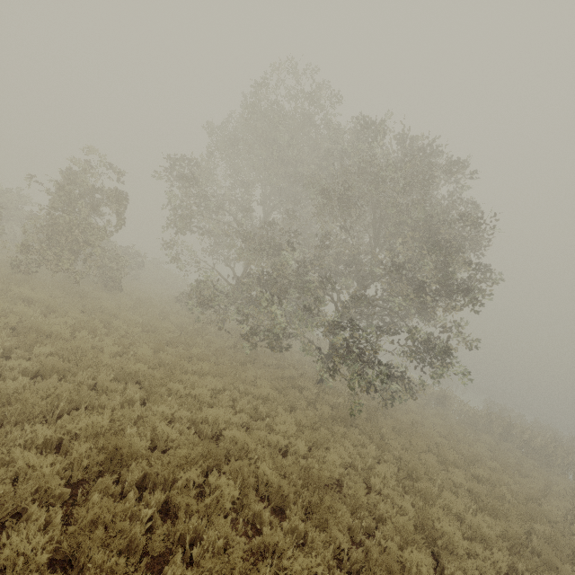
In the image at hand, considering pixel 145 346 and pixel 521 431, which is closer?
pixel 145 346

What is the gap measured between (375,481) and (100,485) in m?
6.07

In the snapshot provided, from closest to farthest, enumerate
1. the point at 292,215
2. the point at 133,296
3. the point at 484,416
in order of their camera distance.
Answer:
the point at 292,215 < the point at 133,296 < the point at 484,416

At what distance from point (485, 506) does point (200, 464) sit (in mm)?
8486

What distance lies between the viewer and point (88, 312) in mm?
12070

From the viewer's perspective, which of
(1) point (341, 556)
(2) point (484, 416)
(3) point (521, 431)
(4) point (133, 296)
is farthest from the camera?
(2) point (484, 416)

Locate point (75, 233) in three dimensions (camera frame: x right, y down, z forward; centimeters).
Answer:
(-891, -228, 1205)

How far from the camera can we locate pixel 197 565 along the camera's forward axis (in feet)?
13.1

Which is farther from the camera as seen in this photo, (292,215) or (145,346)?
(292,215)

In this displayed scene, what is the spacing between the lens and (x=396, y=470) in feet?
28.2

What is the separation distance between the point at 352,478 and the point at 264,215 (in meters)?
15.7

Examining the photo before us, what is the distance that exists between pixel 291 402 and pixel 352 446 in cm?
279

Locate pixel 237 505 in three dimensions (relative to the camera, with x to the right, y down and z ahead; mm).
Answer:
(-913, 3987, 5262)

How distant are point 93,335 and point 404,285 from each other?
10870 millimetres

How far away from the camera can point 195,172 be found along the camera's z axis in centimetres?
1662

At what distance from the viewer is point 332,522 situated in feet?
17.2

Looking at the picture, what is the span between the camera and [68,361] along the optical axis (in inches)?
303

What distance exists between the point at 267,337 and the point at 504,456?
14.2 m

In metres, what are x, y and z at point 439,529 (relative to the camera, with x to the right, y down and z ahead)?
(3.30, 5.24, 6.23)

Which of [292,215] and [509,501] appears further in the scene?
[292,215]

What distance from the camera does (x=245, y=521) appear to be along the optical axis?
186 inches

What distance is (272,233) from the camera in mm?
16125

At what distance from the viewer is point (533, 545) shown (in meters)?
7.59
